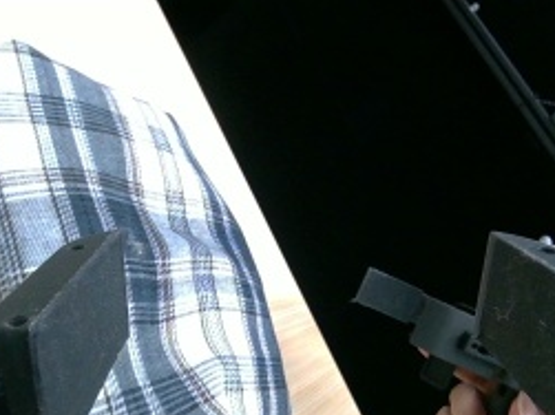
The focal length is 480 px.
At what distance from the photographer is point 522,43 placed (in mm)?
1077

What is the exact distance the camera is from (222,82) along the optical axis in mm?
1505

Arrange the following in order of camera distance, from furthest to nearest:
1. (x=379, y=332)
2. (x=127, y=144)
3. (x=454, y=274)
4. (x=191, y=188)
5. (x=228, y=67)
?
(x=228, y=67) → (x=379, y=332) → (x=454, y=274) → (x=191, y=188) → (x=127, y=144)

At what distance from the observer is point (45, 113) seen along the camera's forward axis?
0.670 ft

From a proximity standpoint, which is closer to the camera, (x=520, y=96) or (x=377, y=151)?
(x=520, y=96)

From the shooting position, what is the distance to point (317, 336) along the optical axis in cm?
41.2

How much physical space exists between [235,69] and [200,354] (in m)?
1.37

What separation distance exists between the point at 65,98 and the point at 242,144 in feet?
4.09

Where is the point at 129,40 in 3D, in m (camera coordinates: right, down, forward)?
(-0.130, -0.146, 0.422)

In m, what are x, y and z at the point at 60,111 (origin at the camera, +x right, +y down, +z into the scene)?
(-0.096, -0.042, 0.210)

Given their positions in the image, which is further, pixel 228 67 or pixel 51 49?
pixel 228 67

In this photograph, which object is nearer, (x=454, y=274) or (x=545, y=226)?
(x=545, y=226)

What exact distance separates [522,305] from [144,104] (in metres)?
0.23

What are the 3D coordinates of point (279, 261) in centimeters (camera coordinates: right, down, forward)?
(0.1, 4.9, 42.8)

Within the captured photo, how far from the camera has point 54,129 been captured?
7.96 inches

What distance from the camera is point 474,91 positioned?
1120mm

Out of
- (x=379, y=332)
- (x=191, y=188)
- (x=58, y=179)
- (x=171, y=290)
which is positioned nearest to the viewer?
(x=58, y=179)

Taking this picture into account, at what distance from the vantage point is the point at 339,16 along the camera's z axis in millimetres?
1313

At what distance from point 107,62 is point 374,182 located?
0.94m

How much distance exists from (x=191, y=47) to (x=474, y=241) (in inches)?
41.51

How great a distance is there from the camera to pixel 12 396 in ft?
0.20

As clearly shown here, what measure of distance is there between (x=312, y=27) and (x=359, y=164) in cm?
41.5

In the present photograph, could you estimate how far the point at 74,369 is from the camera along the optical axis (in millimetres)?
71
